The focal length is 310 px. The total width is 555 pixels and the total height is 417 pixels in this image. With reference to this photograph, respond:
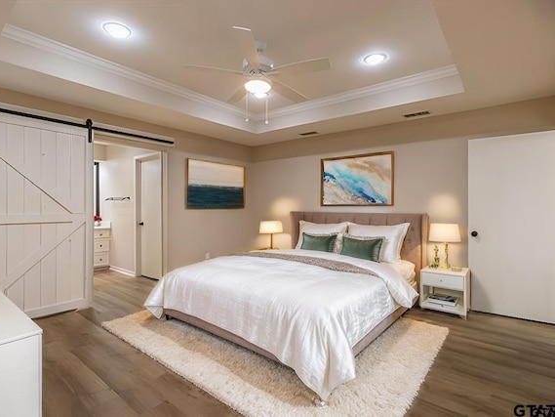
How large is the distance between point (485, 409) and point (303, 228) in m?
3.30

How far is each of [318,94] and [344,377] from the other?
3370mm

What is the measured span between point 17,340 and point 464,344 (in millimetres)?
3371

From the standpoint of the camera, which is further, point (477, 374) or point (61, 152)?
point (61, 152)

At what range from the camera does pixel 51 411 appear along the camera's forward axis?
6.14ft

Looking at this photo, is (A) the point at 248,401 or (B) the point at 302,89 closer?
(A) the point at 248,401

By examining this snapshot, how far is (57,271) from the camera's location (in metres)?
3.54

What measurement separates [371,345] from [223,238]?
3519mm

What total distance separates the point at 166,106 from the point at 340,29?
7.49 ft

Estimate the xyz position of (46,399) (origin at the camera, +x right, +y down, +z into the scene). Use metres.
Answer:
(-1.54, 1.27, 1.98)

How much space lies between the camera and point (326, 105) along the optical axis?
434cm

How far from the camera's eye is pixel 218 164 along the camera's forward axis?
557 centimetres

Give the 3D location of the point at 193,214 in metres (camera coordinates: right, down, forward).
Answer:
(-1.45, 0.10, 5.22)

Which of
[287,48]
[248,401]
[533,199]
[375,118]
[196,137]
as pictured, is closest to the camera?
[248,401]

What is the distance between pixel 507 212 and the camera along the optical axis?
3609mm

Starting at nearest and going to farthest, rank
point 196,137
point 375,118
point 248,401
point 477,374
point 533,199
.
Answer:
point 248,401
point 477,374
point 533,199
point 375,118
point 196,137

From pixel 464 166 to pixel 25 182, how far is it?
5.21 m

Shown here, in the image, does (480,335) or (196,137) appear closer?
(480,335)

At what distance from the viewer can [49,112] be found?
11.2 feet

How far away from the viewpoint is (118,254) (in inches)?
235

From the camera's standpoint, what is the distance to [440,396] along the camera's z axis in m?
2.11

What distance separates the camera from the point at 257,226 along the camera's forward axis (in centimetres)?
634

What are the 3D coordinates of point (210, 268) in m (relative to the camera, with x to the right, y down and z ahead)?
(-0.70, 0.62, 3.17)
